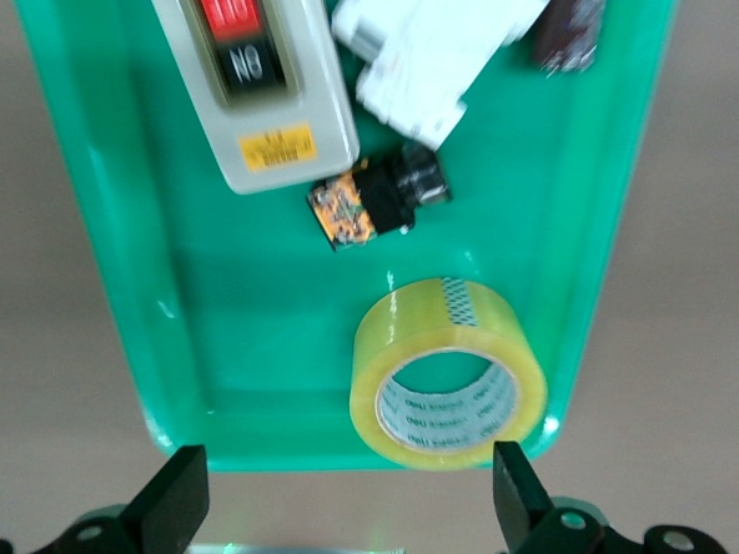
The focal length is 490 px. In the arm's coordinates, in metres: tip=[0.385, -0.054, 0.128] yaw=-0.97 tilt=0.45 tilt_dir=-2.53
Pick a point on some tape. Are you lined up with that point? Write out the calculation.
Tape: at (433, 429)
Where the gripper would land: (362, 259)
Gap right in the picture ≈ 0.042 m
Gap up in the picture ≈ -0.111 m
Picture right, in the arm's axes = (cos(yaw), sin(yaw)) = (cos(-0.97), sin(-0.97)) = (0.565, -0.825)
Picture up, in the arm's axes = (-sin(yaw), cos(yaw)) = (0.825, 0.565)
Move = gap right * picture right + gap up * picture up = 0.042 * (0.565, -0.825) + (-0.111) * (0.825, 0.565) = (-0.068, -0.097) m
New position = tip + move = (0.385, -0.054) + (-0.068, -0.097) = (0.317, -0.151) m
Distance to move = sqrt((-0.068)^2 + (-0.097)^2) = 0.118 m
Lined up (within 0.02 m)? 0.118 >= 0.02, so no
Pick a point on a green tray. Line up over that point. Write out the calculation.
Green tray: at (239, 311)
Where the gripper would land: (362, 259)
Gap right in the picture ≈ -0.076 m
Gap up in the picture ≈ -0.034 m
Picture right, in the arm's axes = (cos(yaw), sin(yaw)) = (cos(-0.97), sin(-0.97)) = (0.565, -0.825)
Picture up, in the arm's axes = (-sin(yaw), cos(yaw)) = (0.825, 0.565)
Move = gap right * picture right + gap up * picture up = -0.076 * (0.565, -0.825) + (-0.034) * (0.825, 0.565) = (-0.071, 0.043) m
New position = tip + move = (0.385, -0.054) + (-0.071, 0.043) = (0.314, -0.011) m
Distance to move = sqrt((-0.071)^2 + 0.043^2) = 0.083 m
Lined up to begin with (within 0.02 m)? 0.083 >= 0.02, so no
